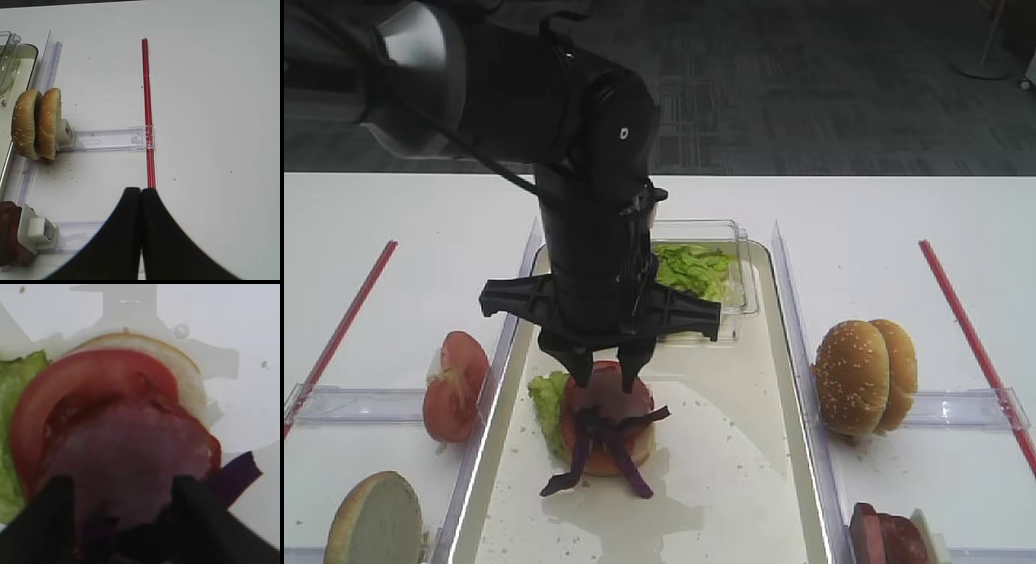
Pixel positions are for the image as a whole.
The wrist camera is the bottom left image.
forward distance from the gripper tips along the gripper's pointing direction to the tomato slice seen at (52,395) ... 1.2in
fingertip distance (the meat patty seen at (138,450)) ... 0.9in
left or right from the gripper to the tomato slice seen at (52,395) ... left
